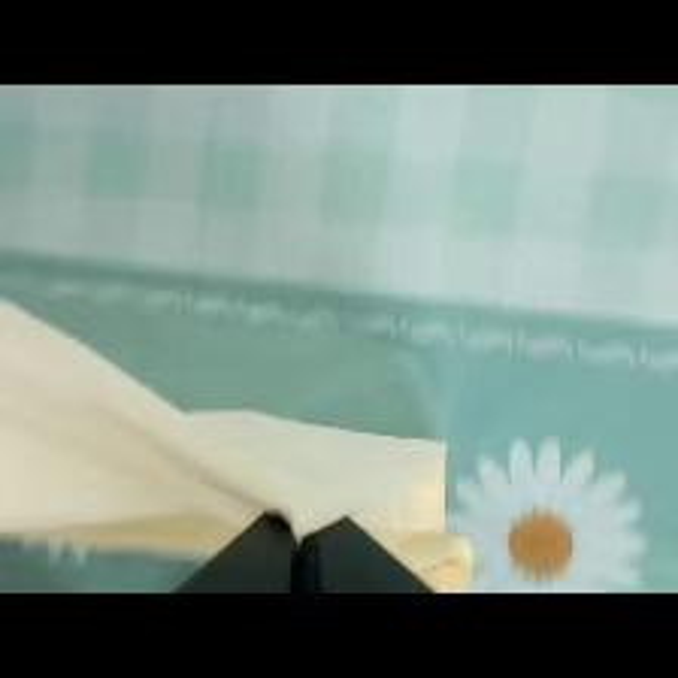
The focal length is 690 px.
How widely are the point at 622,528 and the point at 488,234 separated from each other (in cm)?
19.7

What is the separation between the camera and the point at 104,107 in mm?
460

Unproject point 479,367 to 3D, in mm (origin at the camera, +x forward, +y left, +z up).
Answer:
(433, -116, 6)

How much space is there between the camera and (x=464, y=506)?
442 millimetres

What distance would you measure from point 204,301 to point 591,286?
24.2cm

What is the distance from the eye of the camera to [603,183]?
0.411 m

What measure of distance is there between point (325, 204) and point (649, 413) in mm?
235

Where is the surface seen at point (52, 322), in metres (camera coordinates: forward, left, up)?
(0.478, 0.166, 0.037)

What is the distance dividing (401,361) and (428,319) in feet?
0.104

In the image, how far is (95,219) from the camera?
1.534 feet

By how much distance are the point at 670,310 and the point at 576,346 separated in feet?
0.182

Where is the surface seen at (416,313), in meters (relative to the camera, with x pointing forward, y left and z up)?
(0.437, -0.077, 0.040)

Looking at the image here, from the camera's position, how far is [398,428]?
1.463 ft

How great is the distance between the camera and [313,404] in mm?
454

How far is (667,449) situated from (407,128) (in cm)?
25.0

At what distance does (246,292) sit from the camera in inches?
17.94

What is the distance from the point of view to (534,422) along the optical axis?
0.430 m

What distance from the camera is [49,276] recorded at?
47.5cm
